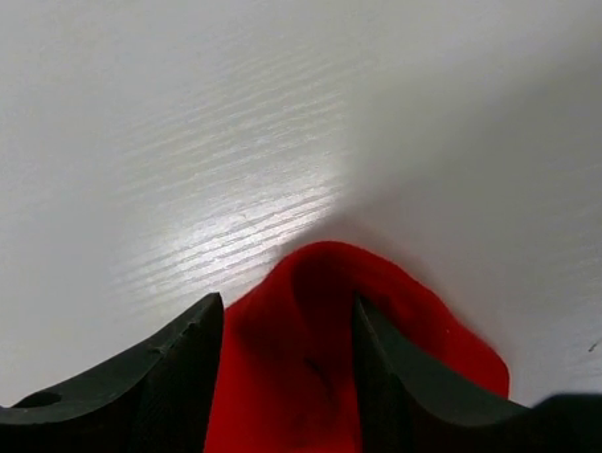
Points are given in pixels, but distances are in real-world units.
<question>need distance pixel 476,257 to pixel 208,219
Roughly is fine.</question>
<answer>3 inches.</answer>
<question>What is the distance between pixel 162,272 and pixel 433,127, measured point to point? Roughly is fine.</question>
<answer>4 inches.</answer>
<question>Could you tell me how far apart pixel 216,310 and pixel 302,156 really are? Roughly is fine.</question>
<answer>2 inches.</answer>
